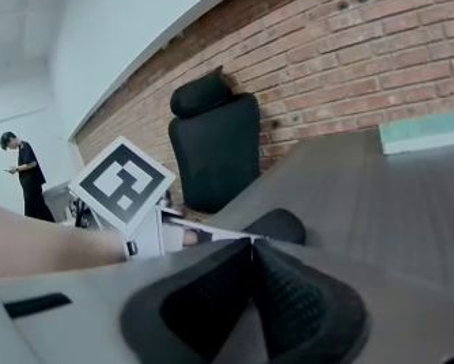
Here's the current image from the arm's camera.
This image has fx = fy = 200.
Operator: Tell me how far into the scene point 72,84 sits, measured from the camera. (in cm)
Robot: 198.0 centimeters
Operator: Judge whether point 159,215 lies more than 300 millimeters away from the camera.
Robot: no
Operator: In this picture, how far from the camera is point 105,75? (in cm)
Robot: 133.9 centimeters
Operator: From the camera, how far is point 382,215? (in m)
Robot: 0.251 meters
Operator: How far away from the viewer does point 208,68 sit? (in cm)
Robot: 89.2 centimeters
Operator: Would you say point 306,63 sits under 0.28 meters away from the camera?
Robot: no
